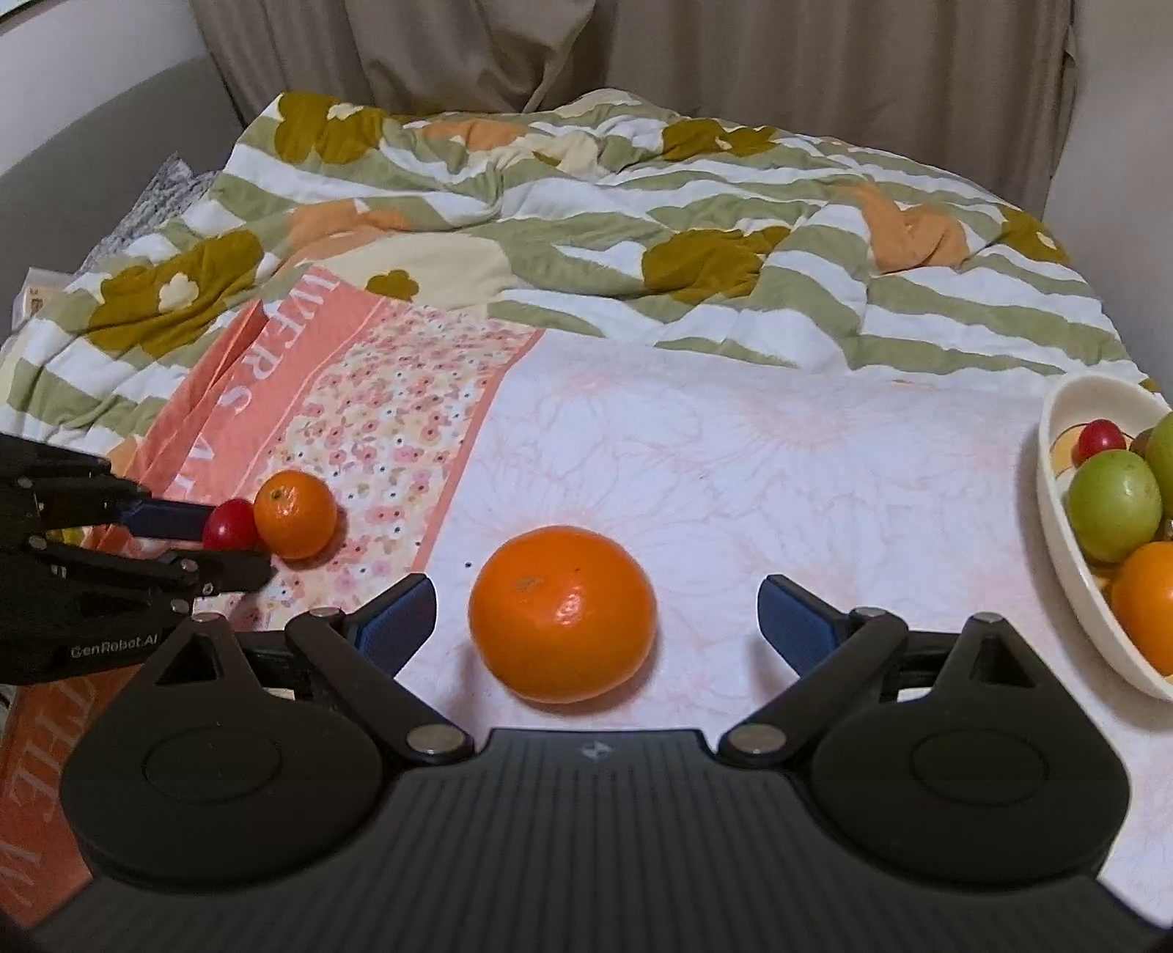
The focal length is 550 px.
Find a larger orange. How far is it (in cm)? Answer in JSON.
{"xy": [561, 613], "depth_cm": 15.2}
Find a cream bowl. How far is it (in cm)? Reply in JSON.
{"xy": [1056, 528], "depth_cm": 16.3}
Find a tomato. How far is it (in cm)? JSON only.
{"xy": [229, 525], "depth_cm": 19.2}
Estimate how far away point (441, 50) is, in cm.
95.2
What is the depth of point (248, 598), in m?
0.197
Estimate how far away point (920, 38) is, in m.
0.787
